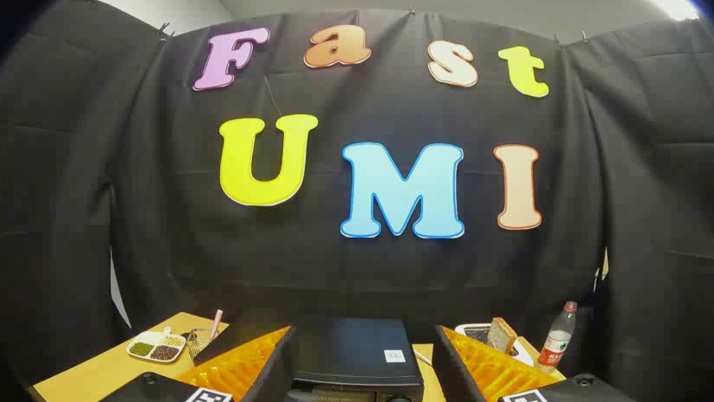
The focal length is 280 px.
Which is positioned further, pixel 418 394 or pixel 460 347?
pixel 418 394

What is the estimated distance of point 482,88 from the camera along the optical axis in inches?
31.67

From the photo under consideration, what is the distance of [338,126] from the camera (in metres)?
0.81

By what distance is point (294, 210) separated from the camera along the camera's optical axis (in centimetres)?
79.9

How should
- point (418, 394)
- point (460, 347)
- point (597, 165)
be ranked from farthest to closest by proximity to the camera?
point (597, 165)
point (418, 394)
point (460, 347)

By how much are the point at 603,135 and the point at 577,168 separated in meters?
0.23

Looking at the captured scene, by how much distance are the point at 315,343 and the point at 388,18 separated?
3.850ft

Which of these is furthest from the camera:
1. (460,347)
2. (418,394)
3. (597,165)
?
(597,165)

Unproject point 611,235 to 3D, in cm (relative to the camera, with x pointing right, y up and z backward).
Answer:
(92.1, -12.8, -67.7)

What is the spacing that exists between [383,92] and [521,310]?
94.0cm

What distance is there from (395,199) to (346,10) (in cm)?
88.9

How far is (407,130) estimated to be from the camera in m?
0.80

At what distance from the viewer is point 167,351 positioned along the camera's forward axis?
47.1 cm

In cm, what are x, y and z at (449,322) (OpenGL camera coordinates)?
(28.3, -43.2, -75.1)

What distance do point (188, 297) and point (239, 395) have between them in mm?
963

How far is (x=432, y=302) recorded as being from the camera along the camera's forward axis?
0.76 metres

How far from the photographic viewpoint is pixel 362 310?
0.77 metres

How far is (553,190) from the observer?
0.77m

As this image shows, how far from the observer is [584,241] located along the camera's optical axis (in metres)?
0.73

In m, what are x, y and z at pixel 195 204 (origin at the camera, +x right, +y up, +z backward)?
(-0.538, -0.006, -0.813)

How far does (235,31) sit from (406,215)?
1109 mm

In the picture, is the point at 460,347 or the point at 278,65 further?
the point at 278,65
